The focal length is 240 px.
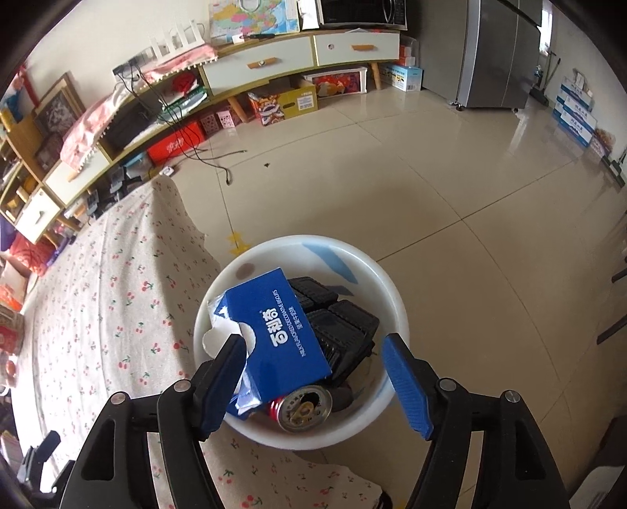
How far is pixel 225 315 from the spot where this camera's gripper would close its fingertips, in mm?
76

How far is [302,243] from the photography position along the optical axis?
0.733 feet

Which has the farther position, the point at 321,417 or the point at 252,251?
the point at 252,251

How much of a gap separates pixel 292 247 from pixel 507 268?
60.4 centimetres

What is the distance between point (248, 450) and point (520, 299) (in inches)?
26.30

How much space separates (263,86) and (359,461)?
1.370m

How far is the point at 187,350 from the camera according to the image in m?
0.191

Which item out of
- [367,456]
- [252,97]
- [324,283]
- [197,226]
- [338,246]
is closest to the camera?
[338,246]

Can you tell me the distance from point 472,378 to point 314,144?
87.3 cm

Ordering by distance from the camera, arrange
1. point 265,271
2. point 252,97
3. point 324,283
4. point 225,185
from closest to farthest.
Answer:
point 265,271 < point 324,283 < point 225,185 < point 252,97

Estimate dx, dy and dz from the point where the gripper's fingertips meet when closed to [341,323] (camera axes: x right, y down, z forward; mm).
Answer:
(20, 3, 65)

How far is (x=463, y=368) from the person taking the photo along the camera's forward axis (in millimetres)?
418

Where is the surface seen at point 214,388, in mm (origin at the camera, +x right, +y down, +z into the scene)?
(-35, 40, 73)

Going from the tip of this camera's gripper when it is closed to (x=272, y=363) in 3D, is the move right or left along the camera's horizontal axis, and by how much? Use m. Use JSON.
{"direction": "left", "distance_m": 0.027}

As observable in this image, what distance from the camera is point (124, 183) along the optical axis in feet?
2.505

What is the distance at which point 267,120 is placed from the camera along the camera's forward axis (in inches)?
34.76

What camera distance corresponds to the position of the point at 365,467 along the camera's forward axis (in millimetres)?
357

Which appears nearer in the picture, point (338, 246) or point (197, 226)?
point (338, 246)

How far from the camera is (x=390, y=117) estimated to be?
2.811ft

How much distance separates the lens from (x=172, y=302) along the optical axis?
8.46 inches

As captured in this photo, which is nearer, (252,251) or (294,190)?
(252,251)

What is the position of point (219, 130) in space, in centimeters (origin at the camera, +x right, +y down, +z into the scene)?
(-47.0, -71.4, 95.9)

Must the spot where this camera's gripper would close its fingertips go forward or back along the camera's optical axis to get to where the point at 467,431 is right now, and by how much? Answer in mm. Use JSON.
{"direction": "back", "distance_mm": 81}

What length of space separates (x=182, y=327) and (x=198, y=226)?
563 millimetres

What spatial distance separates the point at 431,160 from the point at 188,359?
874 mm

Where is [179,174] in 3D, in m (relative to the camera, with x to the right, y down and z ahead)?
(-0.572, -0.429, 0.835)

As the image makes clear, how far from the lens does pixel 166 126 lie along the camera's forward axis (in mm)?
726
